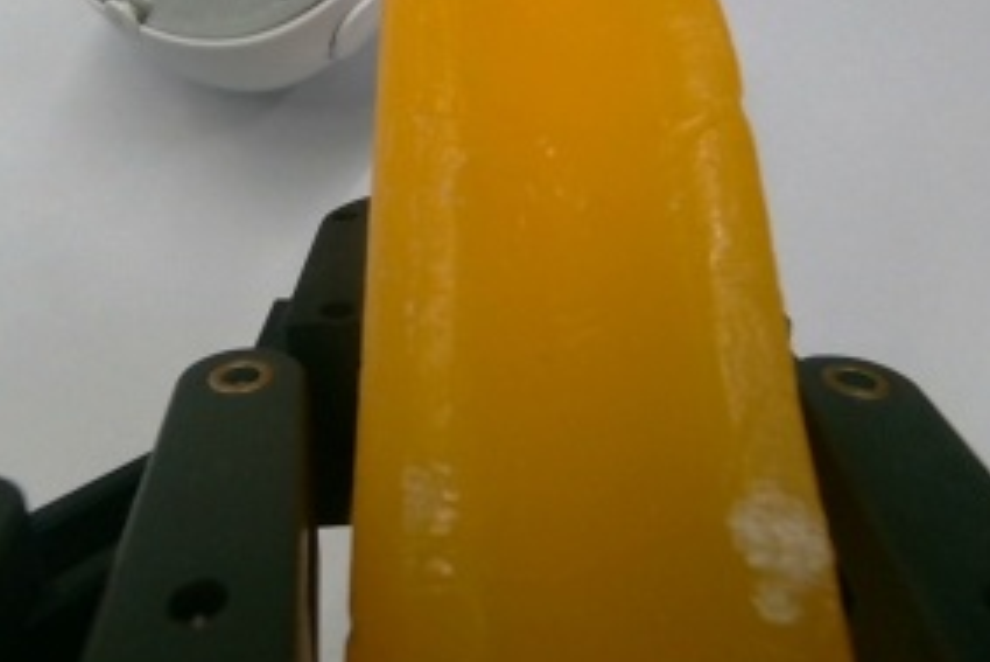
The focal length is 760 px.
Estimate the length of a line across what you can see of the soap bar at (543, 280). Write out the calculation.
Actual size: about 4.0 cm
Endpoints: (369, 280), (774, 280)
Size in the image = 774 - 369 = 405 px
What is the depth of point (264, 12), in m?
0.189
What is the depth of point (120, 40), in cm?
22.9
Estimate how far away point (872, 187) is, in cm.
23.6
